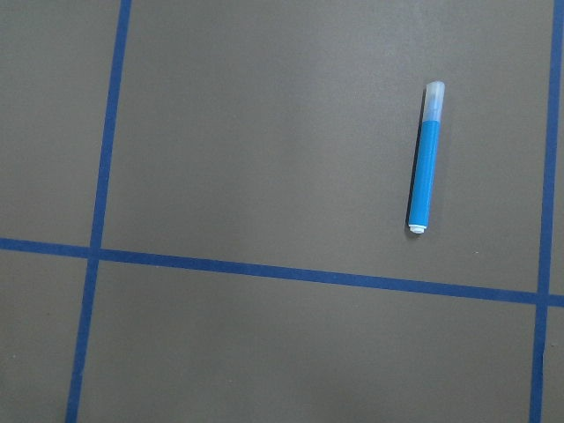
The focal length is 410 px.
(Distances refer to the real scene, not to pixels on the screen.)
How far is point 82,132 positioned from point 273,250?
20.5 cm

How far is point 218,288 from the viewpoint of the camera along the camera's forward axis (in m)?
0.357

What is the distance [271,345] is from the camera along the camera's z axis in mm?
352

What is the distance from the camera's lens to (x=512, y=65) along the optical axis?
0.368 m

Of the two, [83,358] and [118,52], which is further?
[118,52]

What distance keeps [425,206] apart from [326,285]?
0.109 m

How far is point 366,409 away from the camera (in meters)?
0.346

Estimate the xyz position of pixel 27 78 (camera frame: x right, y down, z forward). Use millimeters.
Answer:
(-237, -122, 377)

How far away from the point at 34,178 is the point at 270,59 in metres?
0.240

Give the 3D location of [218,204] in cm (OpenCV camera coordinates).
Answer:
(-5.7, -0.5, 36.3)

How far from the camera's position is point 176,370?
35.2cm

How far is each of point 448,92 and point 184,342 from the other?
0.324m

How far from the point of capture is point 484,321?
350 millimetres

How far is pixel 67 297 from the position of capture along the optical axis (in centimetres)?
35.9

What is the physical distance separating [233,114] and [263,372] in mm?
230

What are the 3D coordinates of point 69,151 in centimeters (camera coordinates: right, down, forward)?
(-19.4, -5.4, 37.0)

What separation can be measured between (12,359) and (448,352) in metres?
0.380

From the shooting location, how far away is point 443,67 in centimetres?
36.9

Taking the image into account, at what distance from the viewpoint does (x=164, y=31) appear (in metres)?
0.377
